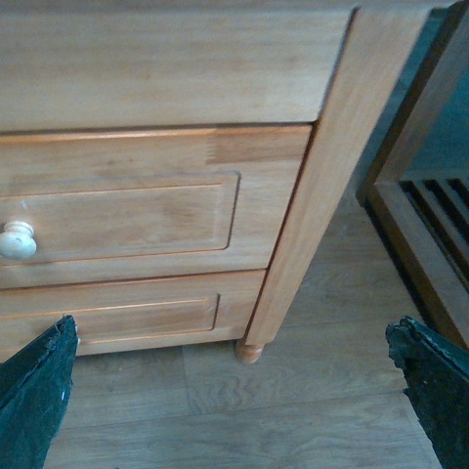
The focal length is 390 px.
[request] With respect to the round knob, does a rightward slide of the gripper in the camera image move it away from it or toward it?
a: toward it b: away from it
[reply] b
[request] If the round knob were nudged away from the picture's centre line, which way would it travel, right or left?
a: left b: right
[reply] a
